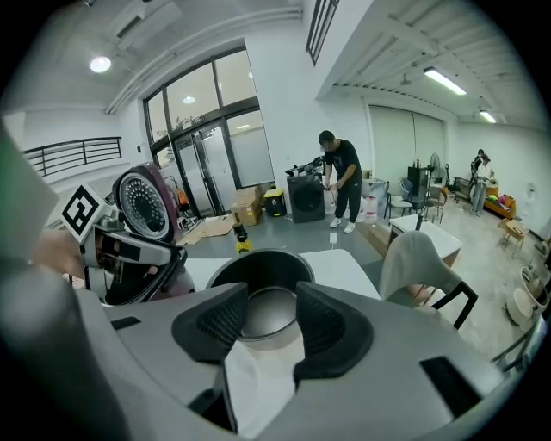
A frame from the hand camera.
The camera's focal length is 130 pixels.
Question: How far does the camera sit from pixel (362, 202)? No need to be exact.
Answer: ~201 cm.

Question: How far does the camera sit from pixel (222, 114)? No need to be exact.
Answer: ~247 cm.

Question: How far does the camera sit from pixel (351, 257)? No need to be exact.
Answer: ~43 cm.

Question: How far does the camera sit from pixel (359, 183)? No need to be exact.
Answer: ~161 cm.

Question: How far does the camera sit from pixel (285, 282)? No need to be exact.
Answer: ~36 cm.

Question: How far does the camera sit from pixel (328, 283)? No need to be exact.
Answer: ~36 cm.

